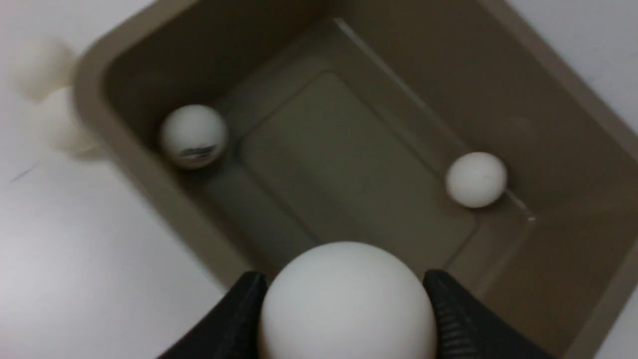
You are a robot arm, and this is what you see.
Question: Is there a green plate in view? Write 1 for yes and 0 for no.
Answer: 0

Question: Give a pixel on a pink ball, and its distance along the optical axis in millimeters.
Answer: I don't see the pink ball anywhere in the frame.

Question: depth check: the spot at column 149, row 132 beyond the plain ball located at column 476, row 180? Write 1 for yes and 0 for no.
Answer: 0

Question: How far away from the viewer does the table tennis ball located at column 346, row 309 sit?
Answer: 95 mm

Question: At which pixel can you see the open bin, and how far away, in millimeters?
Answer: column 139, row 174, 205 mm

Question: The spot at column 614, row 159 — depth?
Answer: 277 mm

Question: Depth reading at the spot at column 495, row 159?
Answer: 322 mm

